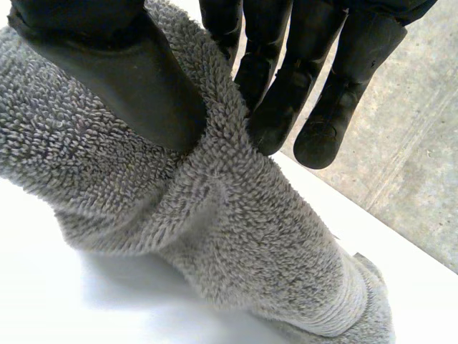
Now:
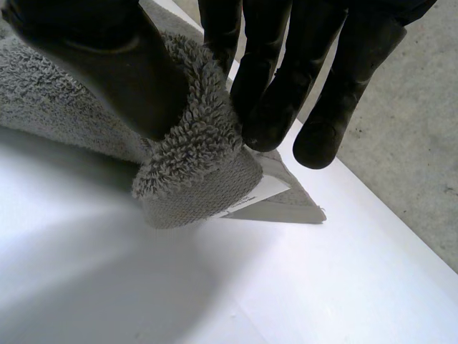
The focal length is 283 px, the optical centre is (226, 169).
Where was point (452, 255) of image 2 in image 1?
out of view
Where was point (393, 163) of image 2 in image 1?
out of view
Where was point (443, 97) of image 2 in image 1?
out of view
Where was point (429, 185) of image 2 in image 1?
out of view
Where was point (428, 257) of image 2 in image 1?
out of view
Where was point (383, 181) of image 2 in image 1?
out of view
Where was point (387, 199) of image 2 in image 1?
out of view
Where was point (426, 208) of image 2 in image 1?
out of view
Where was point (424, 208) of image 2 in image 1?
out of view
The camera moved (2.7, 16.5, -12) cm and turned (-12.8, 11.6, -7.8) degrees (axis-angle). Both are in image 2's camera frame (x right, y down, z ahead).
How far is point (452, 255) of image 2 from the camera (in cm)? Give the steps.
Same point in image 1: out of view, so can't triangulate
Estimated depth ≈ 56.1 cm
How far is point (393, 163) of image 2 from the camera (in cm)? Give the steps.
Same point in image 1: out of view, so can't triangulate
Estimated depth ≈ 59.8 cm
